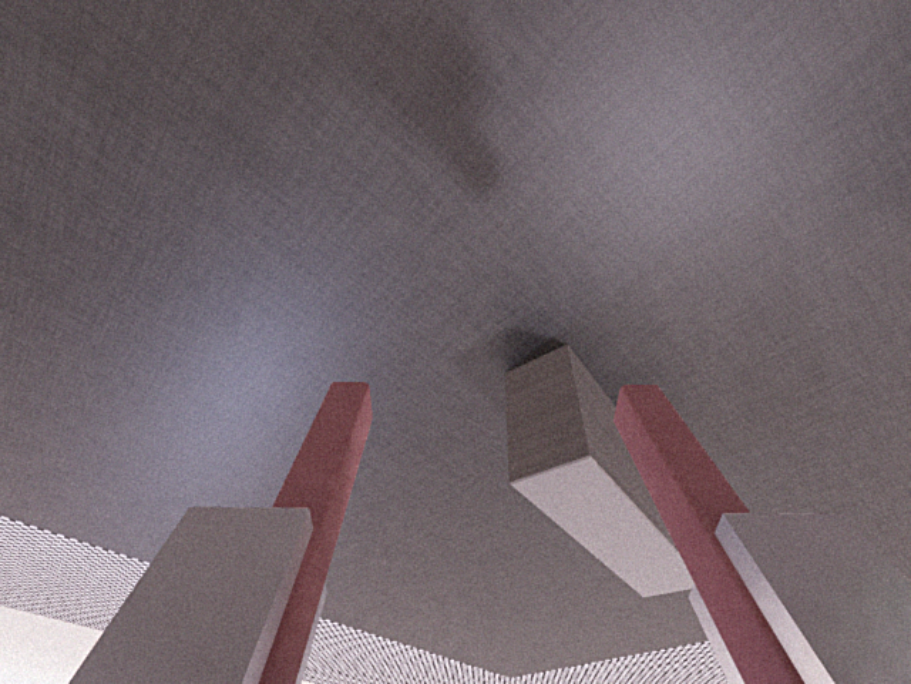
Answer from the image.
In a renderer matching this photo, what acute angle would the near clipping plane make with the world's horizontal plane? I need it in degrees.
41
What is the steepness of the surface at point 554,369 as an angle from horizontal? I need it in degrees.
90
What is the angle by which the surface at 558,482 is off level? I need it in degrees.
0
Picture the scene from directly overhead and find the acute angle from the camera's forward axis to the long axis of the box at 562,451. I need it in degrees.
41
